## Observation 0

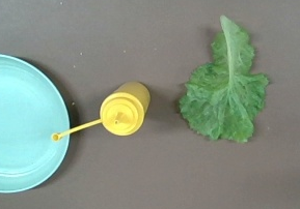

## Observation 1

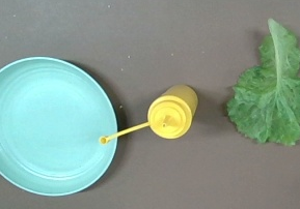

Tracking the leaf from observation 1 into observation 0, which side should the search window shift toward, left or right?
left

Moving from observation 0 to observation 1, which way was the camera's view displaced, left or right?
left

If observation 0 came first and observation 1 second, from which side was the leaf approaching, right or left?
left

